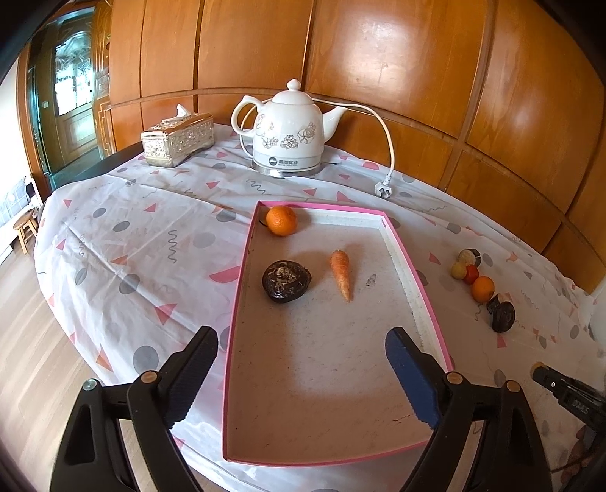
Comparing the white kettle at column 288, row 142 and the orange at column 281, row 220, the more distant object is the white kettle.
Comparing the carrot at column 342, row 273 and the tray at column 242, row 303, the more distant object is the carrot.
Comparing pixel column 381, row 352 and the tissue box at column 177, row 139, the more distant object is the tissue box at column 177, row 139.
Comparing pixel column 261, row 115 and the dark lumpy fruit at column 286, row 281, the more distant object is pixel column 261, row 115.
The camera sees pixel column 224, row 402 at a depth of 13 centimetres.
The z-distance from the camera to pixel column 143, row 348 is 17 centimetres.
